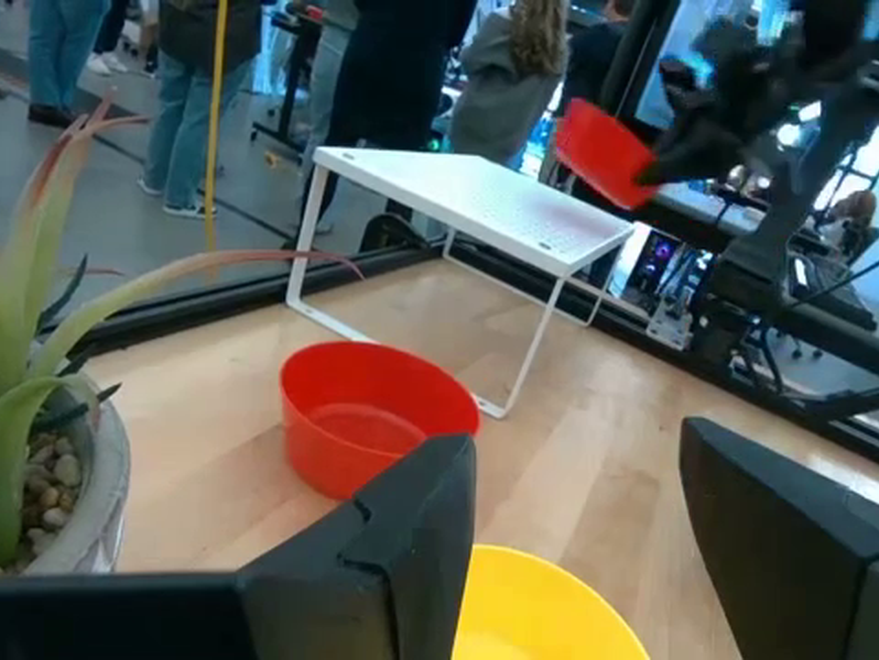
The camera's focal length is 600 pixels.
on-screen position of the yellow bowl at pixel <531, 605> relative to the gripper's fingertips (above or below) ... below
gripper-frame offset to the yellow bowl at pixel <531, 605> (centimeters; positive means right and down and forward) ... -0.4, 14.9, 11.2
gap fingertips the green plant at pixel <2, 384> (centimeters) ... 16.6
